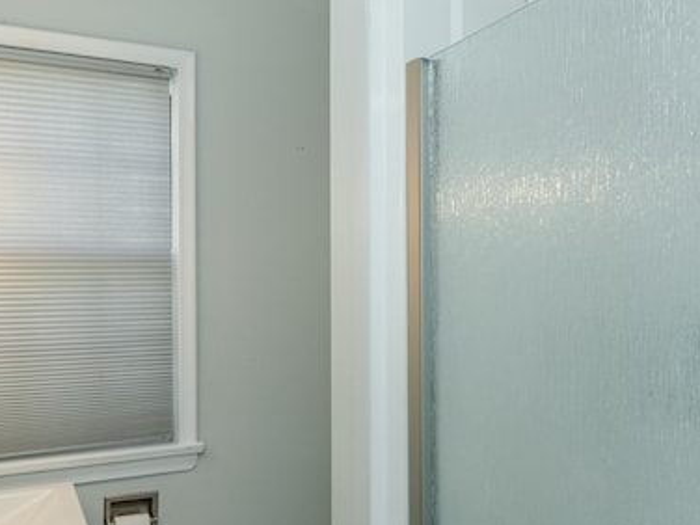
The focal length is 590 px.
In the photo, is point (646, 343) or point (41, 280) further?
point (41, 280)

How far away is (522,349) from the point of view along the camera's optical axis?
0.91 meters

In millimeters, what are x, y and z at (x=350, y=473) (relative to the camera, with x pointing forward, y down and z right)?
(1096, 390, -2)

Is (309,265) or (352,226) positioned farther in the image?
(309,265)

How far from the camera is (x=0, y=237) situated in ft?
4.95

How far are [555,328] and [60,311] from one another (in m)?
1.32

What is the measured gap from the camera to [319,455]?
199cm

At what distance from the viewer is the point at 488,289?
3.18 ft

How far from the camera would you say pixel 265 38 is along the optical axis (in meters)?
1.93

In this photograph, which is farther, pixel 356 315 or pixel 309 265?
pixel 309 265

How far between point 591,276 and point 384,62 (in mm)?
519

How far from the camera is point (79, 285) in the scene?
162 centimetres

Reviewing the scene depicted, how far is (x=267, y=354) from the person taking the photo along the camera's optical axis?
190 centimetres

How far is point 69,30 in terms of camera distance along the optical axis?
1.60 meters

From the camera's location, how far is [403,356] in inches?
42.2

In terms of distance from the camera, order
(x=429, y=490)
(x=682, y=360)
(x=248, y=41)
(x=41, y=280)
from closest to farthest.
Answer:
(x=682, y=360), (x=429, y=490), (x=41, y=280), (x=248, y=41)

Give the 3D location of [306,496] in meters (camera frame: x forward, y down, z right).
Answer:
(1.95, 0.78, -0.15)

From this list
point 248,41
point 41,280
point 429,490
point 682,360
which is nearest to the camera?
point 682,360

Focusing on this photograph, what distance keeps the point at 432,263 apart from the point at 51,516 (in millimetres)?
1050

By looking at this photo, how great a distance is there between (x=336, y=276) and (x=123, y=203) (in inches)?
34.4

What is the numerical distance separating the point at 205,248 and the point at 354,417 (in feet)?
2.95

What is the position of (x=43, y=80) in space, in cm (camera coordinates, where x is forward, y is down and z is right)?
(159, -52, -88)

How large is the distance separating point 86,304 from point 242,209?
56cm
